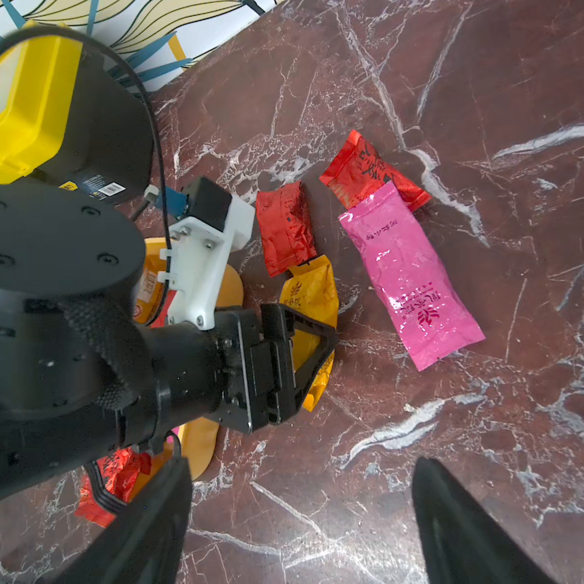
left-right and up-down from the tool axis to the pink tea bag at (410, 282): right by 3.3 inches, down by 0.9 inches
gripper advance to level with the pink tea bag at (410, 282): 6.6 inches
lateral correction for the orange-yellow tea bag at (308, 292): right by 0.2 inches
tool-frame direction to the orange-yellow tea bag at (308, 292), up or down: down
